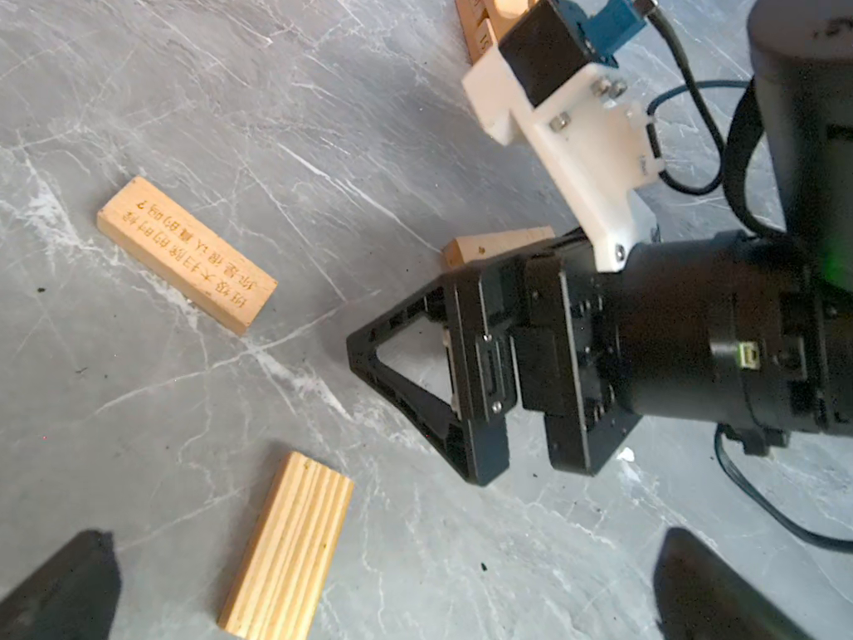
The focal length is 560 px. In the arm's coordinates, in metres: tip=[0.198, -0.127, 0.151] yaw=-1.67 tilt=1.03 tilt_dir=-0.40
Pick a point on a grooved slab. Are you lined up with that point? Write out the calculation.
Grooved slab: pixel (289, 556)
Where the gripper would land if it went straight down: (210, 566)
Offset right in the picture ≈ 0.026 m
Offset up in the picture ≈ 0.003 m
Picture right, in the arm's axes = (cos(yaw), sin(yaw)) = (cos(-1.67), sin(-1.67)) = (-0.099, -0.995)
Picture up, in the arm's axes = (-sin(yaw), cos(yaw)) = (0.995, -0.099)
Move = offset right * picture right + offset up * picture up = 0.026 * (-0.099, -0.995) + 0.003 * (0.995, -0.099) = (0.000, -0.026) m
Target = tip + move = (0.198, -0.127) + (0.000, -0.026) = (0.198, -0.153) m
Length of the move = sqrt(0.000^2 + (-0.026)^2) = 0.026 m
Lined up (within 0.02 m)? 0.026 >= 0.02, so no
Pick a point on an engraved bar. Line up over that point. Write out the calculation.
Engraved bar: pixel (185, 255)
Where the gripper would land if it went straight down: (210, 566)
Offset right in the picture ≈ -0.028 m
Offset up in the picture ≈ 0.109 m
Picture right, in the arm's axes = (cos(yaw), sin(yaw)) = (cos(-1.67), sin(-1.67)) = (-0.099, -0.995)
Picture up, in the arm's axes = (-sin(yaw), cos(yaw)) = (0.995, -0.099)
Move = offset right * picture right + offset up * picture up = -0.028 * (-0.099, -0.995) + 0.109 * (0.995, -0.099) = (0.111, 0.017) m
Target = tip + move = (0.198, -0.127) + (0.111, 0.017) = (0.309, -0.110) m
Length of the move = sqrt(0.111^2 + 0.017^2) = 0.112 m
Lined up already (within 0.02 m)? 0.112 >= 0.02, so no
